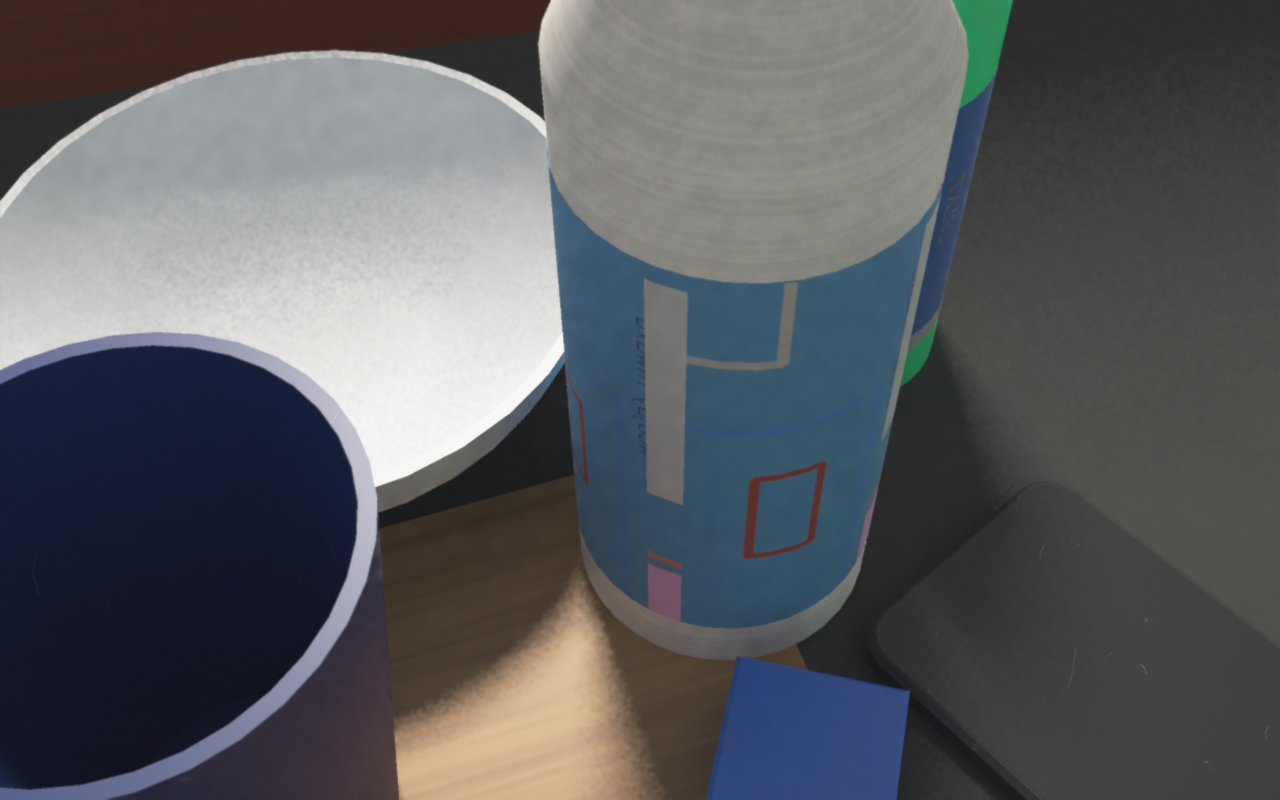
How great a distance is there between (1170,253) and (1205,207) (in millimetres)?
24

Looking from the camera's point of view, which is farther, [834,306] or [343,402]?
[343,402]

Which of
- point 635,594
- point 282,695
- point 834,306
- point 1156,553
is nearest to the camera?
point 282,695

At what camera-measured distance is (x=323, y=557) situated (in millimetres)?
266

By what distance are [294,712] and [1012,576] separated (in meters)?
0.19

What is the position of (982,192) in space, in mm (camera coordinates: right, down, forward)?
(104, -63, 422)

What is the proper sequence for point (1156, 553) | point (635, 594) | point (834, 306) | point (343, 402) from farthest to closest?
point (343, 402) → point (1156, 553) → point (635, 594) → point (834, 306)

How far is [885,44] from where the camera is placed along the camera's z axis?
203 millimetres

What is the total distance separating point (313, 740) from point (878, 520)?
17.5 cm

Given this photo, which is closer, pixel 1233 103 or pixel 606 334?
pixel 606 334

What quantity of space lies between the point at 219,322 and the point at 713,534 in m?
0.17

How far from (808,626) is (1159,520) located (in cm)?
9.7

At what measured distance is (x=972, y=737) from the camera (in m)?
0.30

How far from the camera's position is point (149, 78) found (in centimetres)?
62.9

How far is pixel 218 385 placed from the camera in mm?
244

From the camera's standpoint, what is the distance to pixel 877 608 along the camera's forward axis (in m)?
0.33

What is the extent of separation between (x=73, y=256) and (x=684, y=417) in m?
0.20

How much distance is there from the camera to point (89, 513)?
0.854ft

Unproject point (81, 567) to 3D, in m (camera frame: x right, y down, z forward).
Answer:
(-0.107, 0.032, 0.266)

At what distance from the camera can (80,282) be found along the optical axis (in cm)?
36.6

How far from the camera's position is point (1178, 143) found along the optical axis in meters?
0.43

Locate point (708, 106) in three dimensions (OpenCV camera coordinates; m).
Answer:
(0.010, -0.043, 0.202)

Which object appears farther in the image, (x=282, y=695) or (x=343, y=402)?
(x=343, y=402)
